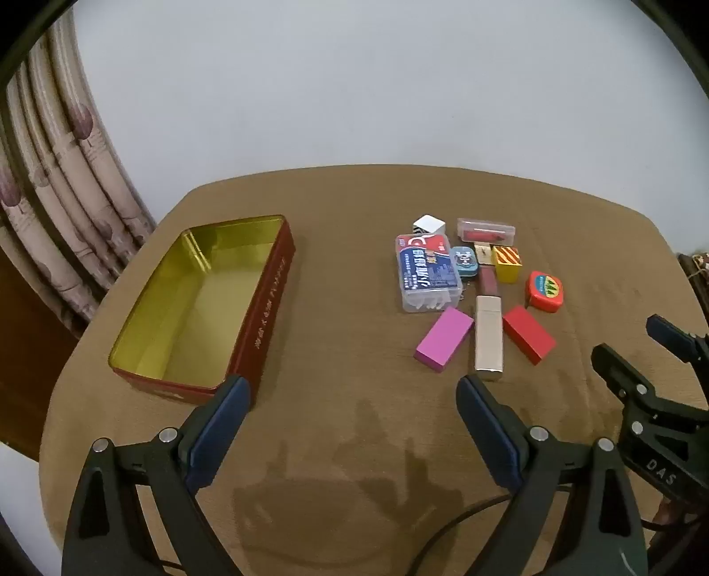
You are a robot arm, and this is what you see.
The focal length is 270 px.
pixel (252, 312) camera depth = 0.23 m
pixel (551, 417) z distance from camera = 0.18 m
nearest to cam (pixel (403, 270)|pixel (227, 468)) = pixel (227, 468)
